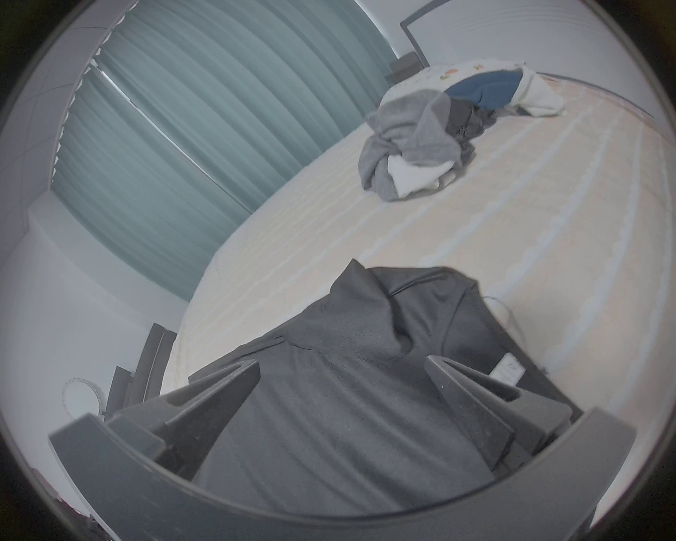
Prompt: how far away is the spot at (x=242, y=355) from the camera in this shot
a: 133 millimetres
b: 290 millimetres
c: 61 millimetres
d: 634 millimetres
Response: b

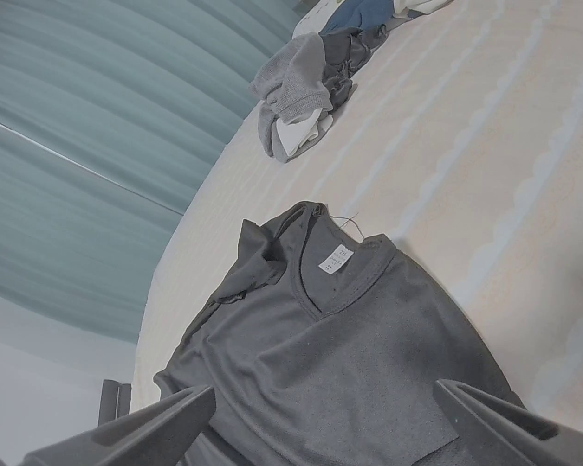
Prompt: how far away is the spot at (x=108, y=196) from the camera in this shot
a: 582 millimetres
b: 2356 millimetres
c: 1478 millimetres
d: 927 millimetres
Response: c

